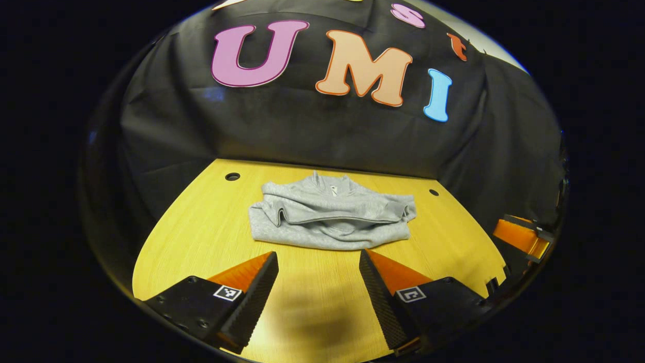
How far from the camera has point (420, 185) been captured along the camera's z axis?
0.690 metres

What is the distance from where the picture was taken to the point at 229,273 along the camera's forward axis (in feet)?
0.299

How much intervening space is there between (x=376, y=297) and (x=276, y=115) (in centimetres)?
58.1

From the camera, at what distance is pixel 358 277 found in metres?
0.283

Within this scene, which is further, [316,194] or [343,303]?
[316,194]

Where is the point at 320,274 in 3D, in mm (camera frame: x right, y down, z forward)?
(-3, 211, 283)

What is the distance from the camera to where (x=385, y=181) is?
66.0 centimetres

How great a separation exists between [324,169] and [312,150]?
0.105m

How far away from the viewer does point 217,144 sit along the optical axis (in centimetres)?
53.9

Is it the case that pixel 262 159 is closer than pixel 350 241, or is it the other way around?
pixel 350 241

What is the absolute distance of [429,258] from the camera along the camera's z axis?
0.326 m

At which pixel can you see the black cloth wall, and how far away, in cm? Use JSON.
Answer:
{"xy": [301, 134], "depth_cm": 56.4}

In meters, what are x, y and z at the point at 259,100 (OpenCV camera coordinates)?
(-0.206, -0.305, 0.458)

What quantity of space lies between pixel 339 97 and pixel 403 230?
50.8 cm

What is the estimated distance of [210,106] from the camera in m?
0.429

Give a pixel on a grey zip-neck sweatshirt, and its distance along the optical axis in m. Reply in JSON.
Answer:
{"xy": [329, 216], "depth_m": 0.352}

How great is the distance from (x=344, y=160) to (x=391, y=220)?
1.133 feet

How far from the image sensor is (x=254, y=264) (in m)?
0.113

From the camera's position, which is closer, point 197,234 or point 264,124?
point 197,234
